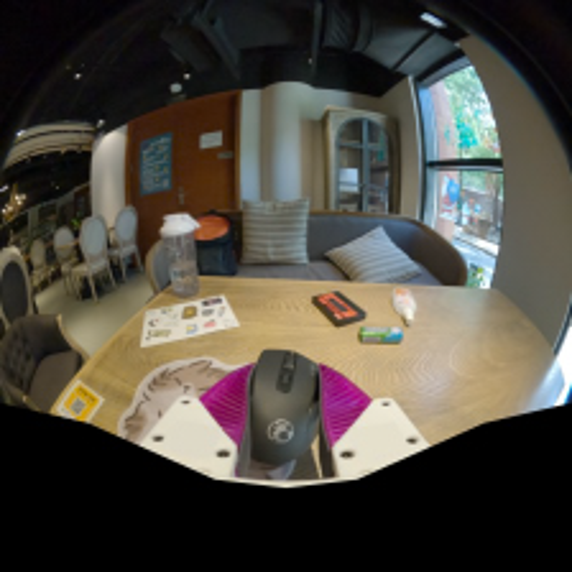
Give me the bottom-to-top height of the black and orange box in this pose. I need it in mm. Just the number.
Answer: 17
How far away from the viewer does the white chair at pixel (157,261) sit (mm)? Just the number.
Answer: 1140
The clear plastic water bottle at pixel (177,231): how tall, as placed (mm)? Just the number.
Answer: 213
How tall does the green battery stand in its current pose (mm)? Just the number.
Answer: 23
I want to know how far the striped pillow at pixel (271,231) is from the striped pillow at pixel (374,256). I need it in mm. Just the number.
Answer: 658
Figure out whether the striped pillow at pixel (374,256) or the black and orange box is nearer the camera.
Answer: black and orange box
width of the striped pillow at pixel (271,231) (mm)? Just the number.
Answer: 398
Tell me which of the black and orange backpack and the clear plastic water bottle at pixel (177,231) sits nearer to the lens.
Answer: clear plastic water bottle
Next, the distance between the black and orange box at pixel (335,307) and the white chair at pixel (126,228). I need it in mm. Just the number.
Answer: 3190
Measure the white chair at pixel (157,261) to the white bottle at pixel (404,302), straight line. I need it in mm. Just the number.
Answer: 1238
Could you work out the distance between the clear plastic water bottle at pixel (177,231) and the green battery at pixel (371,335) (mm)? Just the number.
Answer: 492
